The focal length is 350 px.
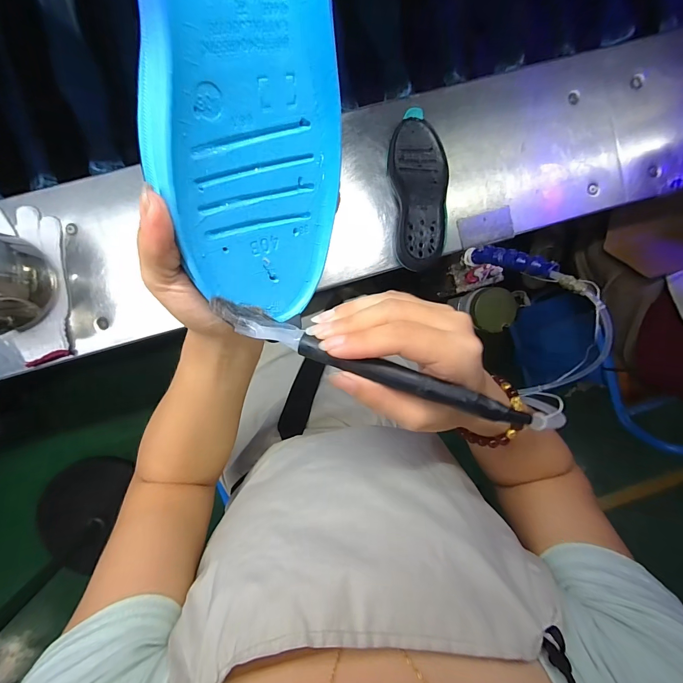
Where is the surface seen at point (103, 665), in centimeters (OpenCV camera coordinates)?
(-11.5, 15.6, 16.7)

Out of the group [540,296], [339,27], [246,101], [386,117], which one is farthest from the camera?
[540,296]

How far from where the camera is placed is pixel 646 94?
560 millimetres

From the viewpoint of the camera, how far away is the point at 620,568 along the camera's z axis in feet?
0.686

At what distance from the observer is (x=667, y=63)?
57.3 centimetres

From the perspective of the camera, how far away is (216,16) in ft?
0.461

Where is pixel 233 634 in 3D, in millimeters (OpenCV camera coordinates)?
(-50, 136, 162)

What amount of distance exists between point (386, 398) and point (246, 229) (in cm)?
12.2

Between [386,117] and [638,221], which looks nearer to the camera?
[386,117]

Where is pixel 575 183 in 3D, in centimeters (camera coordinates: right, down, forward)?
(37.5, -25.2, 55.6)

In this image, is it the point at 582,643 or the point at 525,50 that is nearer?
the point at 582,643

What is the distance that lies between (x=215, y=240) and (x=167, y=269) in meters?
0.029

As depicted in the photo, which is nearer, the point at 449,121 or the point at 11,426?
the point at 449,121

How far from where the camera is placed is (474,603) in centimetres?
17.5

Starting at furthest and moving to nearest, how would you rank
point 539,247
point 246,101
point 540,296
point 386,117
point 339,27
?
point 539,247, point 540,296, point 339,27, point 386,117, point 246,101

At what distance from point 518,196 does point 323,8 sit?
0.489m

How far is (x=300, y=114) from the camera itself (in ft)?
0.602

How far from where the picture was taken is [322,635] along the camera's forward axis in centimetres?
15.3

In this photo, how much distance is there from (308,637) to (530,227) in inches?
23.05

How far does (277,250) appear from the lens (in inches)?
8.38

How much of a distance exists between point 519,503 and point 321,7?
0.364 metres

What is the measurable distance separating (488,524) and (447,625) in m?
0.087

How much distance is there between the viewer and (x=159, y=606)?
0.202 meters
